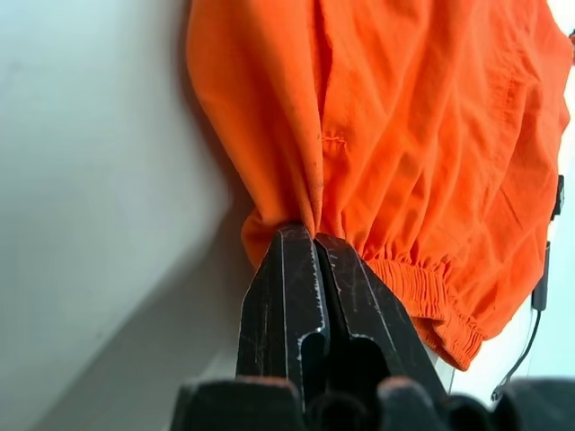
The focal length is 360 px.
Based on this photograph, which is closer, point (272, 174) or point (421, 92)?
point (272, 174)

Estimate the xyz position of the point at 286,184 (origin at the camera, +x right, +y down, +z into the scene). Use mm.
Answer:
(1, -7, 86)

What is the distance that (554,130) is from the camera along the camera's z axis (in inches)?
8.40

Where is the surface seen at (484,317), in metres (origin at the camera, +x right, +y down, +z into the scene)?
(0.114, 0.059, 0.196)

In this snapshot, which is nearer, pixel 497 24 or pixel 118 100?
pixel 118 100

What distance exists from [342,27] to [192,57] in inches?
1.77

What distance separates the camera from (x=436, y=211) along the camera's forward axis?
0.456 ft

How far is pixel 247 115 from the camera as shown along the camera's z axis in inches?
3.13

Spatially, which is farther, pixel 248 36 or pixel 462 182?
pixel 462 182

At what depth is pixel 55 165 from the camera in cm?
6.5

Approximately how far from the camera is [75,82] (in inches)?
2.59

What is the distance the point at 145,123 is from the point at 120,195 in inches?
0.64

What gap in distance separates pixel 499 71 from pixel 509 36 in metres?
0.022

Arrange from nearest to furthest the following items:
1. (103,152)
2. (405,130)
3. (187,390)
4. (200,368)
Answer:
(187,390) → (103,152) → (200,368) → (405,130)

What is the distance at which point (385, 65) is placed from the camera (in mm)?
109

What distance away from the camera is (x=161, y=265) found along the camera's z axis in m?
0.083

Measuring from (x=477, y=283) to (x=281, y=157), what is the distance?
0.147 meters

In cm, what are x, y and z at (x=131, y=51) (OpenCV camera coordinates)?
(-3.0, -3.3, 7.2)

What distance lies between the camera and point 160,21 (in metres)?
0.076

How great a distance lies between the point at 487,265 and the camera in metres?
0.183

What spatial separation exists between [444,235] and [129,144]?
0.414ft

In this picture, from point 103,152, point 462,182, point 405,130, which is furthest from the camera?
point 462,182

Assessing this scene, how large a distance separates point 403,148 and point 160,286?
87mm
